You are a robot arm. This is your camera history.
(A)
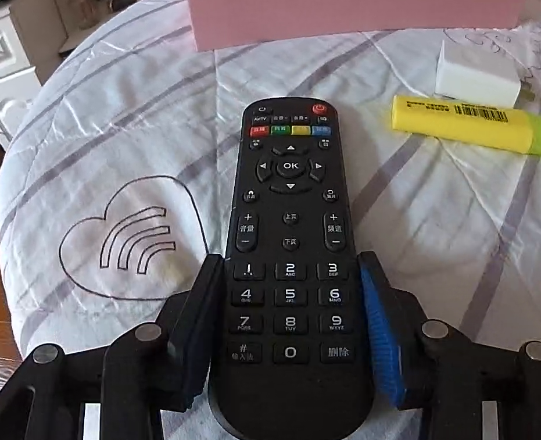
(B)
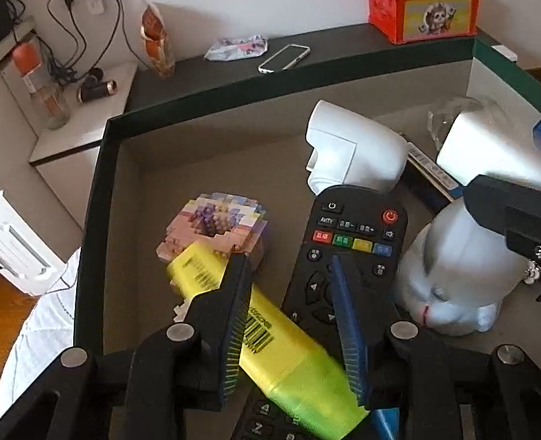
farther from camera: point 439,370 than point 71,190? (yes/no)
No.
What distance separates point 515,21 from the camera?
109 cm.
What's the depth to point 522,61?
125 cm.
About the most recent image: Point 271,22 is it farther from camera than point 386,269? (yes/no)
Yes.
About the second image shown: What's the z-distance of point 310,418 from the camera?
11 cm.
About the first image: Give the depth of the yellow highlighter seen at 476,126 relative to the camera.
15 cm.
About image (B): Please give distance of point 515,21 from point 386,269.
161 cm.
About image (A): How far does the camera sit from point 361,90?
18 cm.
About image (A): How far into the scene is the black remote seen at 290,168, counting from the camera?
14 cm.
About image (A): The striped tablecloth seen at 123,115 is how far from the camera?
18 cm.
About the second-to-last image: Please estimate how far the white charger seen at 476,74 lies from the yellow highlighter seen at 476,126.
4 cm.
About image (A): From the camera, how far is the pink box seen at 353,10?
21 cm.
